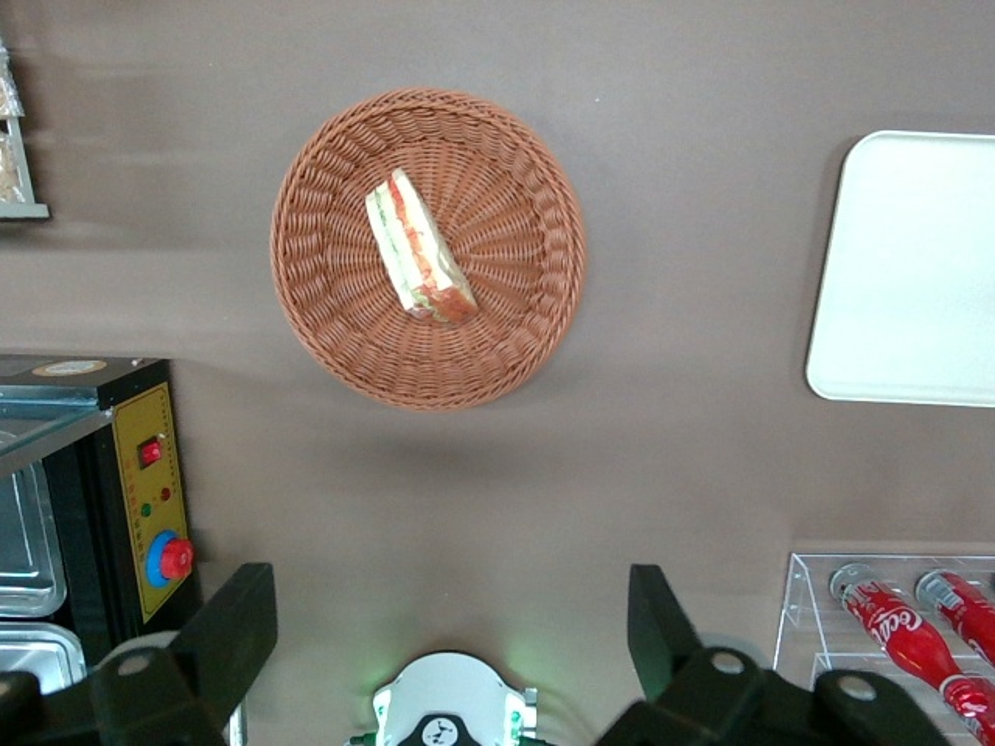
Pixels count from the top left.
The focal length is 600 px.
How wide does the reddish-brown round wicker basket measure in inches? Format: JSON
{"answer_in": 11.4}
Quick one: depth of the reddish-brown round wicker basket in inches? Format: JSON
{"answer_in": 22.9}
